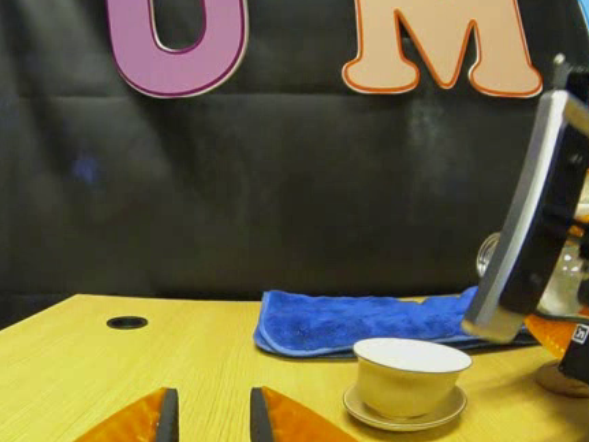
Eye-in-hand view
If you measured straight from point (x=284, y=147) to point (x=387, y=41) with a ruler, what would you get? [inches] Digits only.

9.0

If you measured straight from point (x=425, y=412) to point (x=71, y=99) with a ruler, what would you get? [inches] Digits only.

25.6

If you measured straight from point (x=138, y=95) to point (x=468, y=33) with a ruler, what would you get? [inches] Digits only.

20.3

